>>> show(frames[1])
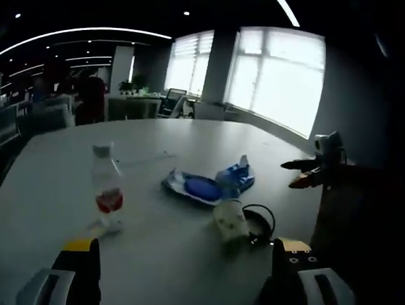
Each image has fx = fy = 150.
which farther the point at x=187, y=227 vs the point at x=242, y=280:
point at x=187, y=227
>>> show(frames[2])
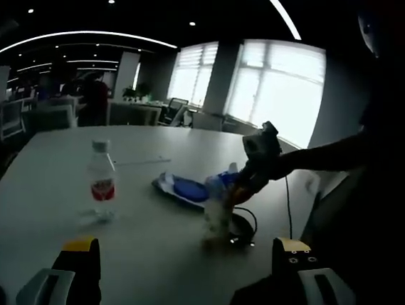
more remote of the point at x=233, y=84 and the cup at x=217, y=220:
point at x=233, y=84
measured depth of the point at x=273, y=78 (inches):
88.0
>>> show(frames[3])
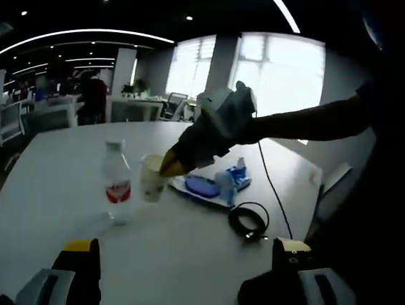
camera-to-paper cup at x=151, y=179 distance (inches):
11.1
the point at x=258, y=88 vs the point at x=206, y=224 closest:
point at x=206, y=224
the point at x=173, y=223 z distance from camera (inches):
12.0
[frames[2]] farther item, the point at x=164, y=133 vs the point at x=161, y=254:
point at x=164, y=133
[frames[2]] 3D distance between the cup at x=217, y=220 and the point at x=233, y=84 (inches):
124.3
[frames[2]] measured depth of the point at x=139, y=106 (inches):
47.7
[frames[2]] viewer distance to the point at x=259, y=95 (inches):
98.8
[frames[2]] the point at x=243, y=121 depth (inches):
111.3
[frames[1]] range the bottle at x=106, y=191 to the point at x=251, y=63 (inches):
118.8
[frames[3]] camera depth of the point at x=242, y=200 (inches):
16.8
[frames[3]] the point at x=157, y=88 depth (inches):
185.9
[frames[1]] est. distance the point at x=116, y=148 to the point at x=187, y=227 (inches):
17.2
